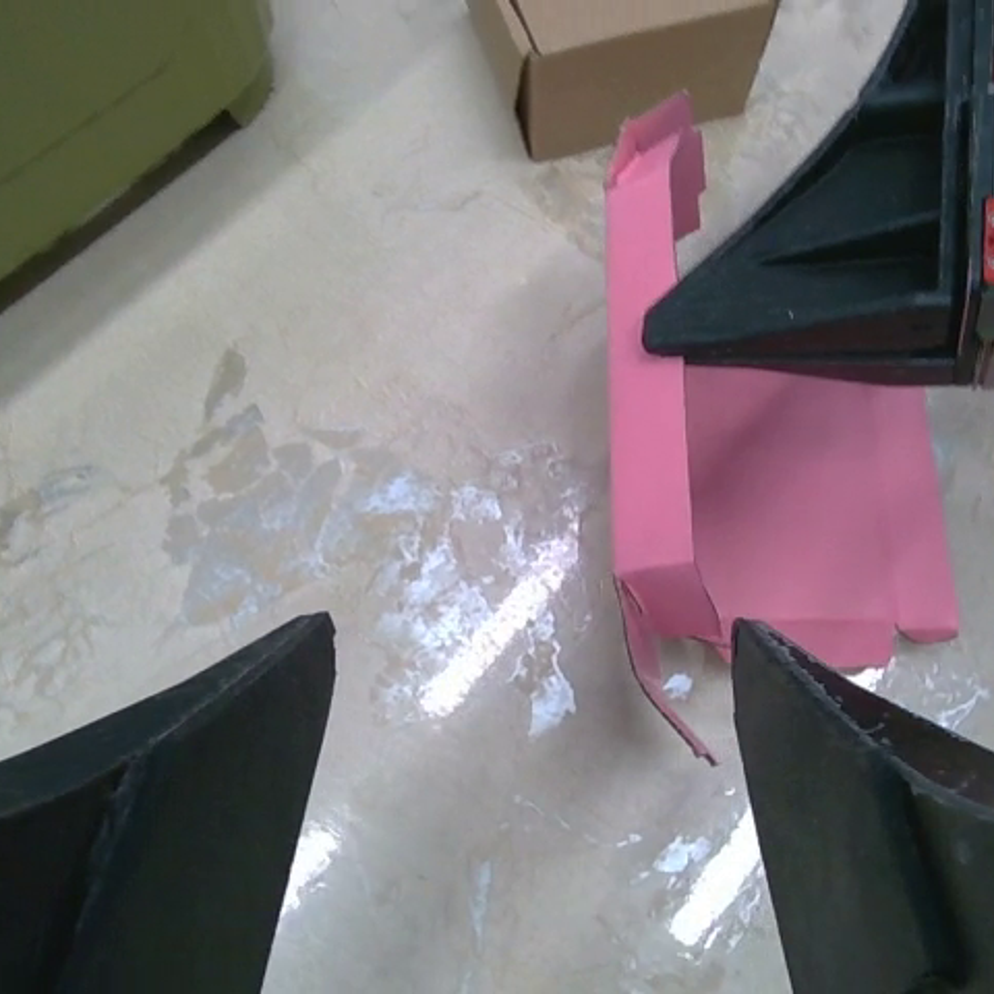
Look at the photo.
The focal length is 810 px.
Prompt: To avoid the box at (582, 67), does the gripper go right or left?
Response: left

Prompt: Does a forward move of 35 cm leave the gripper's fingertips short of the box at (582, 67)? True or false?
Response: false

